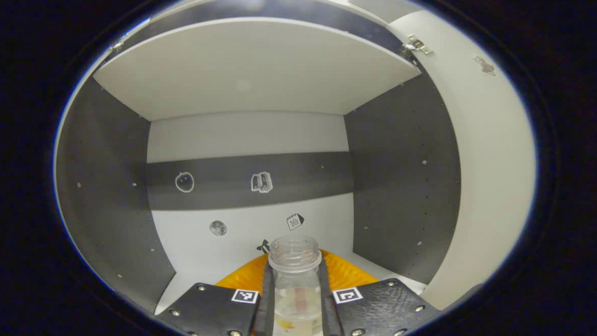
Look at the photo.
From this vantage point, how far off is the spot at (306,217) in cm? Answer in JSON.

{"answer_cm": 35.3}

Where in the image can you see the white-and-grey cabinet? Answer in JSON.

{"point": [249, 137]}

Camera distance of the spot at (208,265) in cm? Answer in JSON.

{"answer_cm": 26.4}

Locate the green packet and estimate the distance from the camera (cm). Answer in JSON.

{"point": null, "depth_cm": null}

